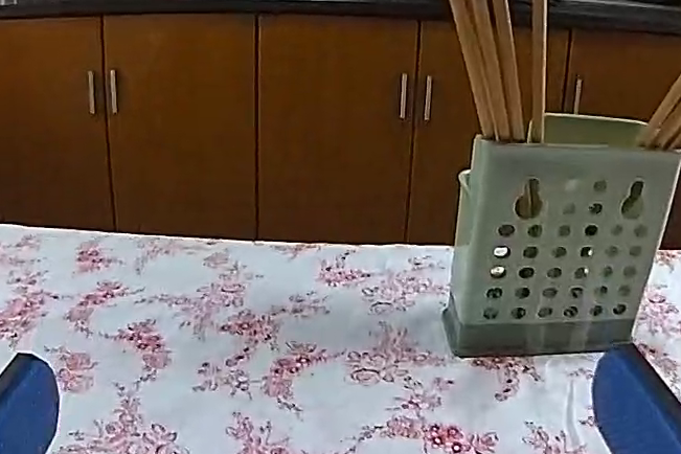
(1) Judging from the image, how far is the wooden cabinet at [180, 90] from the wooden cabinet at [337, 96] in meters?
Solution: About 0.373 m.
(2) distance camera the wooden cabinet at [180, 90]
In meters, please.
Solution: Maybe 1.503 m.
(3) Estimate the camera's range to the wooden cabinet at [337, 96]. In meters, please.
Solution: The camera is 1.510 m from the wooden cabinet at [337, 96].
